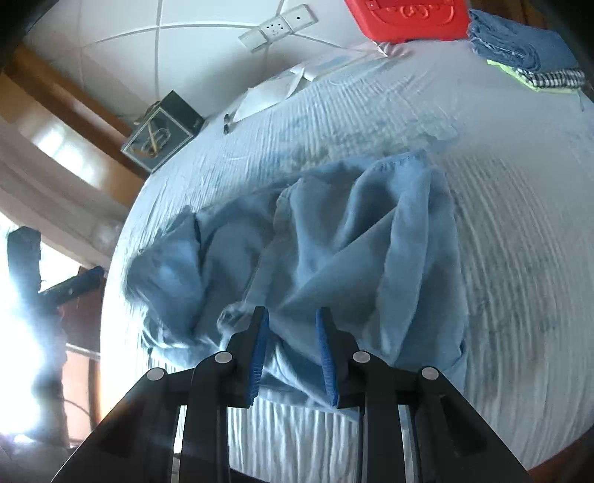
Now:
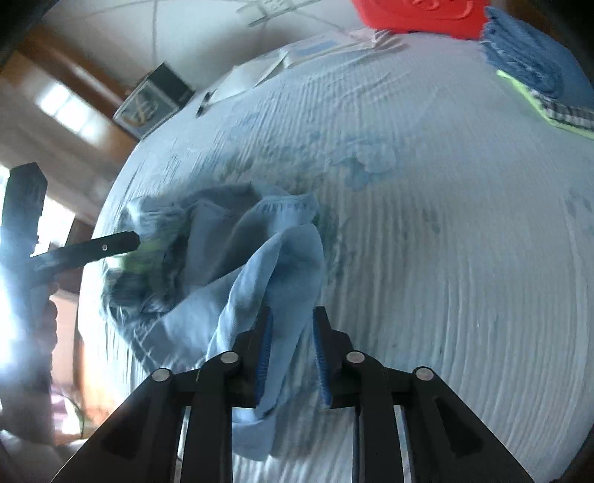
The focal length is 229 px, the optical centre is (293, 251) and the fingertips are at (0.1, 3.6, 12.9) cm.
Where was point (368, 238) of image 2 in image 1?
[466, 183]
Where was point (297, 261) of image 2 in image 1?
[435, 198]
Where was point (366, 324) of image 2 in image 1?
[496, 241]
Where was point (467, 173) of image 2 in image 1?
[505, 132]
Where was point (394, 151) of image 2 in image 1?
[451, 125]
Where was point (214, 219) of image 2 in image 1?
[321, 191]
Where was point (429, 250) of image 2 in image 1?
[509, 184]
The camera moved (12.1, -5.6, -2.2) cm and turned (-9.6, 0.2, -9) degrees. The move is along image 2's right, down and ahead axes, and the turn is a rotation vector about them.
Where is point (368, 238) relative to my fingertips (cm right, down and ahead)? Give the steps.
Match in image 1: (466, 183)
Lens distortion: too large to triangulate
Depth ≈ 18.2 cm
Right of the camera ≈ 6.2 cm
Down from the camera ≈ -1.1 cm
Offset = (right, down, depth) − fingertips = (6.2, -1.1, 18.2) − (0.1, 3.6, 12.9) = (6.1, -4.7, 5.3) cm
Is that point where the fingertips would close? no
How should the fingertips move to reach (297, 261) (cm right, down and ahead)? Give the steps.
Match in image 1: (435, 198)
Lens distortion: too large to triangulate
Depth ≈ 17.3 cm
Right of the camera = (x − centre x) × depth ÷ focal length = (297 − 293) × 17.3 ÷ 229 = 0.3 cm
Down from the camera = (y − centre y) × depth ÷ focal length = (261 − 251) × 17.3 ÷ 229 = 0.8 cm
Offset = (right, down, depth) − fingertips = (0.3, 0.8, 17.3) − (0.1, 3.6, 12.9) = (0.2, -2.8, 4.4) cm
Is that point where the fingertips would close? no
